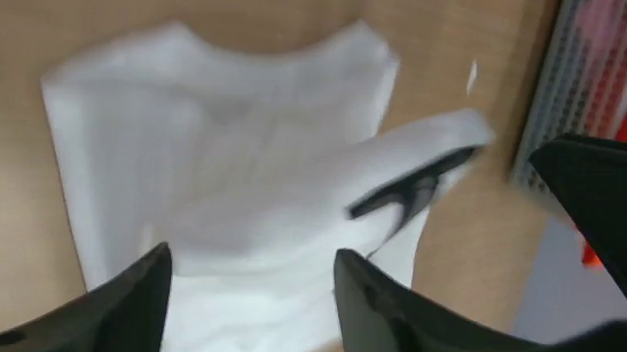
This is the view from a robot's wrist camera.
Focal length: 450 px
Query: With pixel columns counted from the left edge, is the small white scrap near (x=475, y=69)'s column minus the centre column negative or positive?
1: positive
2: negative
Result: 1
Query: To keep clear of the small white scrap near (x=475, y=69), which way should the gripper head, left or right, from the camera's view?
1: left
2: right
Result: 1
